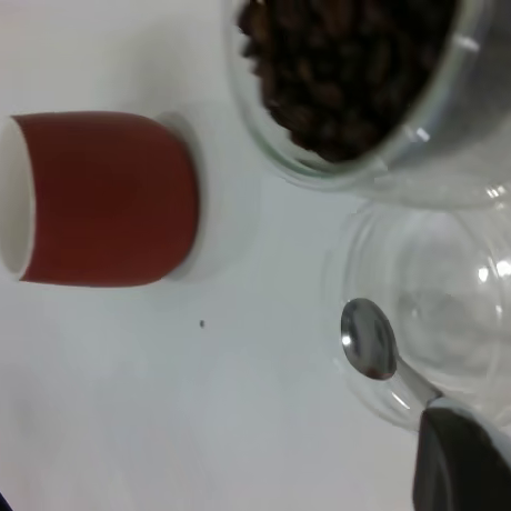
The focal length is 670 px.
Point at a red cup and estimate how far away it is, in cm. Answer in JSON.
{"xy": [94, 189], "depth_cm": 31.8}
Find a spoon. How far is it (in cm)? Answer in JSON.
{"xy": [369, 343], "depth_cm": 20.5}
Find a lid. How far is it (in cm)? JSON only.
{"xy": [478, 289], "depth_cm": 21.7}
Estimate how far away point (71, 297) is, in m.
0.530
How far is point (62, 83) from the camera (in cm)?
51.6
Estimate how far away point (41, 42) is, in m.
0.553
